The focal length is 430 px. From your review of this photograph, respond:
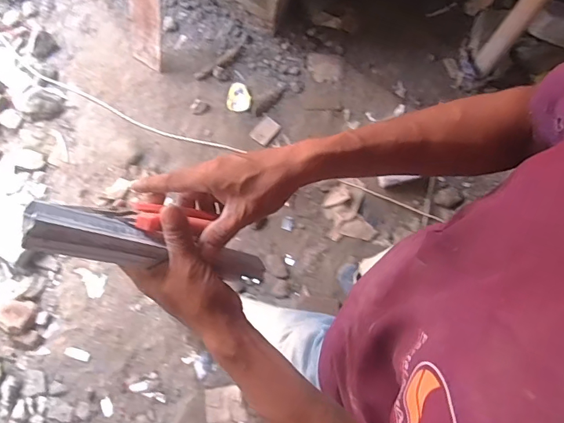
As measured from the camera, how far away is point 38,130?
1.507 meters

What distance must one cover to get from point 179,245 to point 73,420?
3.999 feet

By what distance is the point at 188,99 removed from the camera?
5.035 feet

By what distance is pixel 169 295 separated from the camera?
1.214ft

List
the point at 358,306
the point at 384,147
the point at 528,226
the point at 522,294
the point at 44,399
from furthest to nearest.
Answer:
the point at 44,399 → the point at 358,306 → the point at 384,147 → the point at 528,226 → the point at 522,294

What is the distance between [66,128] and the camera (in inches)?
59.31

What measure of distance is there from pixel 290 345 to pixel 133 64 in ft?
4.217

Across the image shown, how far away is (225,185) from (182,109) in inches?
48.85

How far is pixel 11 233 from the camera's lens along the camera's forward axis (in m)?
1.381

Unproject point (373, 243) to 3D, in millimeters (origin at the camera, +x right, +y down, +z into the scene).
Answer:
(309, 108, 1501)

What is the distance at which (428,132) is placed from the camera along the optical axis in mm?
400

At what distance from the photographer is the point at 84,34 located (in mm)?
1607

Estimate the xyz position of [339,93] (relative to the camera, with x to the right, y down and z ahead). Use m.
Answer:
(0.205, -0.423, 1.563)

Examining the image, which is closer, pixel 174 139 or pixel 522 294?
pixel 522 294

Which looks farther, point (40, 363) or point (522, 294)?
point (40, 363)

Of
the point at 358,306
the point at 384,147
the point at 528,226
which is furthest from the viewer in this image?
the point at 358,306

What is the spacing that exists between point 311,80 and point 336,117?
0.524 feet

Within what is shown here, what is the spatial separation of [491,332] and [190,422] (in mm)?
1260

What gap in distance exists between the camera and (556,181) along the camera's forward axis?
0.860 feet

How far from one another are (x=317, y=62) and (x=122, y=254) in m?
1.350

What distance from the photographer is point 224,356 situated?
0.369 metres

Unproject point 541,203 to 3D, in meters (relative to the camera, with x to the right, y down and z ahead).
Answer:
(0.152, -0.005, 0.265)
